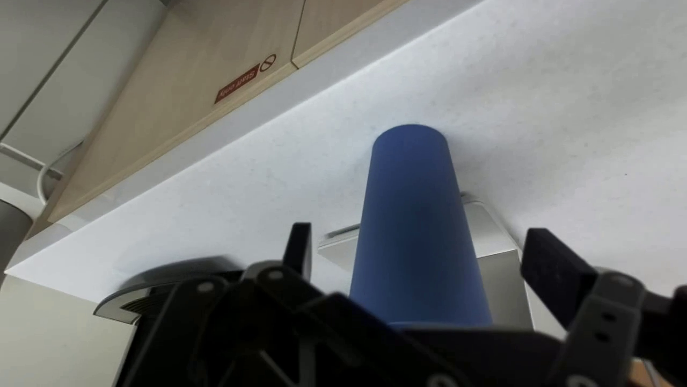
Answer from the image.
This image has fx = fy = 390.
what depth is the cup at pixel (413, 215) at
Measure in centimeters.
approx. 23.4 cm
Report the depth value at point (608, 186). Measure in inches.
approx. 13.0 in
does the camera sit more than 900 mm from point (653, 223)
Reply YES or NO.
NO
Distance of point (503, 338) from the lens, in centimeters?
approx. 9.3 cm
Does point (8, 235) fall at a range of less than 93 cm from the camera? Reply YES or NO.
YES
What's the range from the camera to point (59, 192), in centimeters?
approx. 67.0 cm
